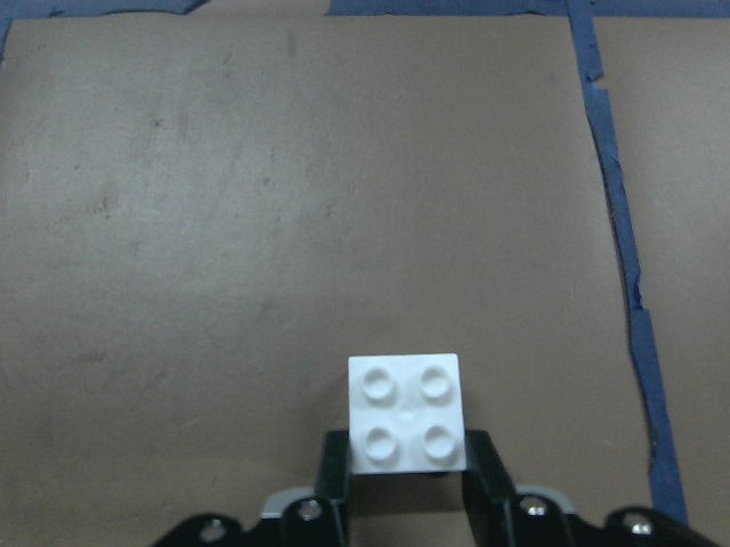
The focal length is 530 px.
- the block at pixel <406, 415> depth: 14.7 centimetres.
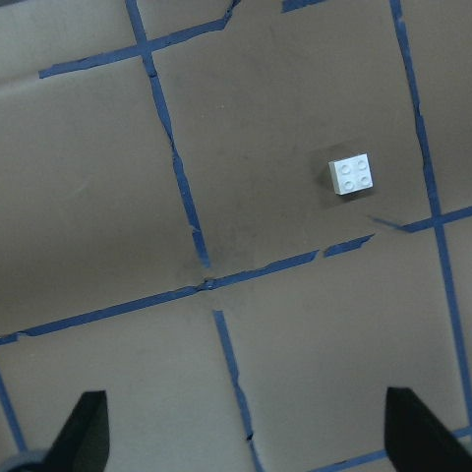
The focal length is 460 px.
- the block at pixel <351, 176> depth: 43.4 centimetres.
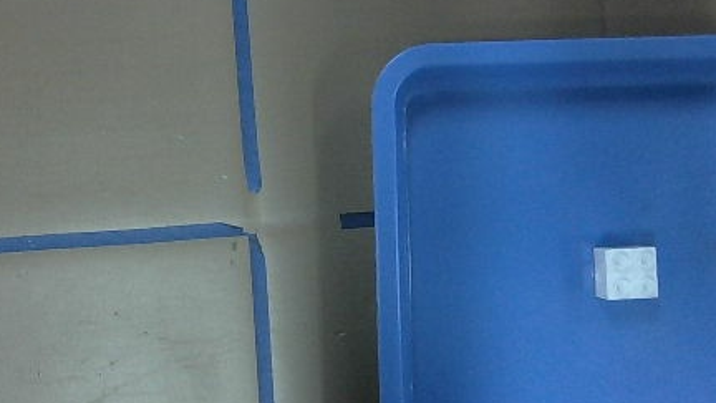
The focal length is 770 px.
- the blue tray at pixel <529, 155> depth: 50.3 centimetres.
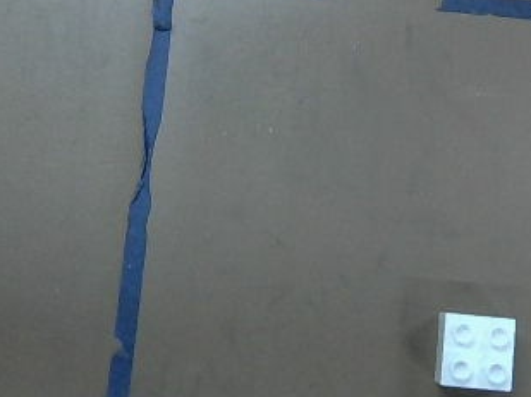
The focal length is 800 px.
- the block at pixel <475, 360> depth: 35.2 centimetres.
